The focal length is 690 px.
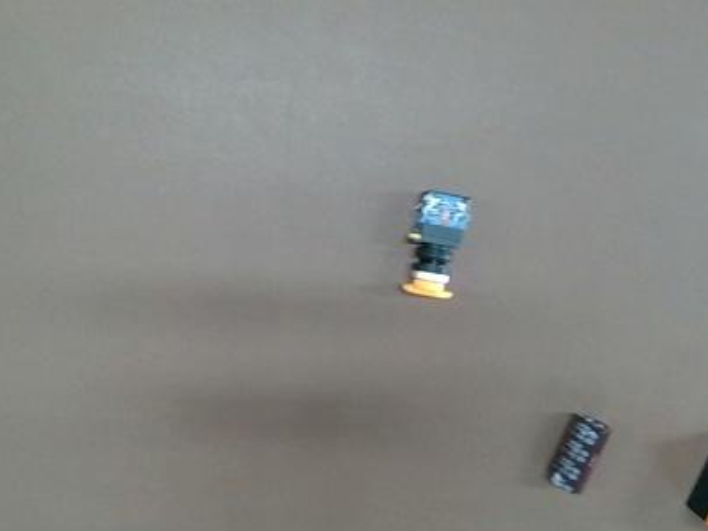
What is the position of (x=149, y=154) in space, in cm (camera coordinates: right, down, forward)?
(-15.9, -8.5, 52.8)

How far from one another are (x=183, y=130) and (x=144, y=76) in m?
0.048

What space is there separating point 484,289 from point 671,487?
0.249 metres

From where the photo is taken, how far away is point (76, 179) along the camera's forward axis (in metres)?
0.525

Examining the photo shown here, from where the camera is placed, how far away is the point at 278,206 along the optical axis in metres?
0.542

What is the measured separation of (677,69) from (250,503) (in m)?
0.492

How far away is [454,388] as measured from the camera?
574mm

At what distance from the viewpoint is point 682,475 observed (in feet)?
1.976

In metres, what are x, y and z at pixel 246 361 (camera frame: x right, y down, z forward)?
(-0.088, 0.079, 0.555)

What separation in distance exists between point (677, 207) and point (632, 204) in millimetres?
37

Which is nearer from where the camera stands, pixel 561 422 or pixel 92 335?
pixel 92 335

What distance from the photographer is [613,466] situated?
1.955 ft

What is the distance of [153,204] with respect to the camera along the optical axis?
53.3 cm

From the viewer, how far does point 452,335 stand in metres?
0.568

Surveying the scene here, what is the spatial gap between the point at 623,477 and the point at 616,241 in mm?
206

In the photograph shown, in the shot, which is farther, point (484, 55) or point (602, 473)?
point (602, 473)

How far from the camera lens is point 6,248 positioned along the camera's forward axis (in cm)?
52.6

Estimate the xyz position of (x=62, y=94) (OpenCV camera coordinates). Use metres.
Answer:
(-0.222, -0.130, 0.517)

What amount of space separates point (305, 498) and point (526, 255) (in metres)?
0.275

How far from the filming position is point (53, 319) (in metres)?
0.536

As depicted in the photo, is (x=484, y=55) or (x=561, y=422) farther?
(x=561, y=422)
